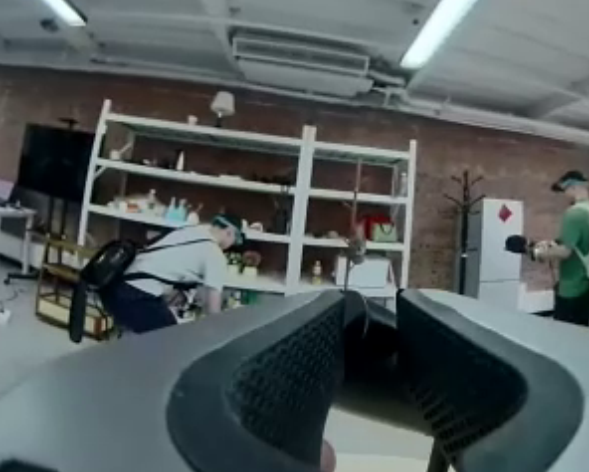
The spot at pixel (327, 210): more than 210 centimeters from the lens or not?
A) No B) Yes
B

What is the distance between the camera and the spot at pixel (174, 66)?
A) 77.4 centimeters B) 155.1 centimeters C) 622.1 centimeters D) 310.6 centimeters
D

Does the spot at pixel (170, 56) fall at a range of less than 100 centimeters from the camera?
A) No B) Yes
A

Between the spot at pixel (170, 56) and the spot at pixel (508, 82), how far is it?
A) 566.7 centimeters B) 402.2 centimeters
B

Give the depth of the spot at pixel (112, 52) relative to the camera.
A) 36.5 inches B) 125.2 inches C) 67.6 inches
B

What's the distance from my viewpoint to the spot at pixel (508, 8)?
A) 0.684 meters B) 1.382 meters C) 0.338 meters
B

